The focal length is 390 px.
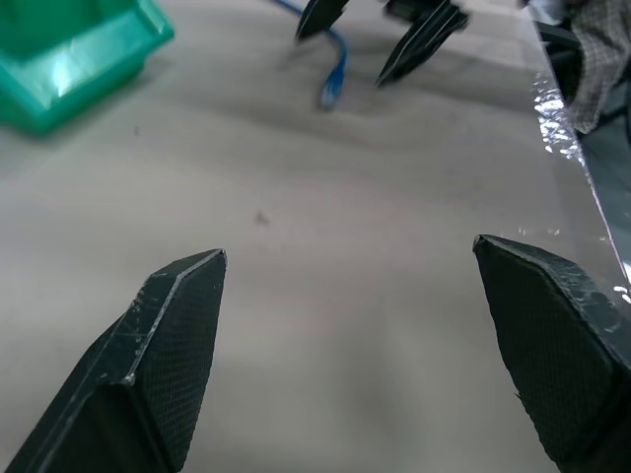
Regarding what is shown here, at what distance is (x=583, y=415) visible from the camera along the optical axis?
0.062m

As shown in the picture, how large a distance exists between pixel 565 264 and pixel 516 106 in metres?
0.236

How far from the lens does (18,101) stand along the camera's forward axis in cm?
19.7

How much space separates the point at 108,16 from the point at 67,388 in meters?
0.279

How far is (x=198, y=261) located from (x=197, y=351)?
2.0 cm

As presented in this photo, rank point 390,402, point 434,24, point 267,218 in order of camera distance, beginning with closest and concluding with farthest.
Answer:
point 390,402, point 267,218, point 434,24

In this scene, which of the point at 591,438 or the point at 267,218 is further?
the point at 267,218

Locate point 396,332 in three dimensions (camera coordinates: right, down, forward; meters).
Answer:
(0.028, 0.033, 0.134)

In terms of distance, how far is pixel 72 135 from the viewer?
22.8 cm

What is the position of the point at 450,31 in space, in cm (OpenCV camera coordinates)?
(9.2, -14.2, 26.3)

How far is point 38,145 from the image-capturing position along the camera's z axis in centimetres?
22.1

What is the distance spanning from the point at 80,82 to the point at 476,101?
250mm

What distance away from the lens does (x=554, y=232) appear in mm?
191

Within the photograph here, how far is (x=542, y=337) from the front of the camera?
0.234 ft

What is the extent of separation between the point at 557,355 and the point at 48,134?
0.866 ft

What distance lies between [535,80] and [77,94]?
0.318 metres

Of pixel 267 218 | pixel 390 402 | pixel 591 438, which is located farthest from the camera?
pixel 267 218

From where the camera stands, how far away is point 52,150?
0.219 metres

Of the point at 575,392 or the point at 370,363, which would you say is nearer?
the point at 575,392

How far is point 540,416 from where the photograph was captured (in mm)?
72

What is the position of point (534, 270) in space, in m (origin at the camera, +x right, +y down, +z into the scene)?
(0.042, 0.006, 0.074)

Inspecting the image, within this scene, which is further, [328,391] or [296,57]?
[296,57]

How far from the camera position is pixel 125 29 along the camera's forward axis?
24.2cm
